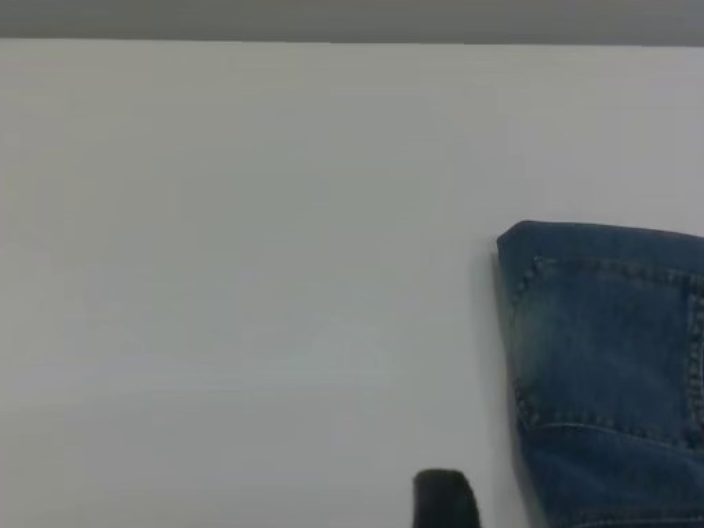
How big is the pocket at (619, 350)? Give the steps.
Real span ~ 11.3 cm
Endpoints: (511, 337), (703, 361)
Apparent span = sqrt((703 - 511)**2 + (361 - 337)**2) = 193 px
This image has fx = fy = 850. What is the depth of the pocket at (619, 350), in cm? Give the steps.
Depth = focal length * real span / apparent span = 850 * 11.3 / 193 = 49.8 cm
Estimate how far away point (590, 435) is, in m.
0.473
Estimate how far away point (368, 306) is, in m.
0.551
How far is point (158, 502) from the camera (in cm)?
46.0
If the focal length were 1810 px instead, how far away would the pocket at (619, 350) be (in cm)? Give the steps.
Depth = focal length * real span / apparent span = 1810 * 11.3 / 193 = 106.0 cm
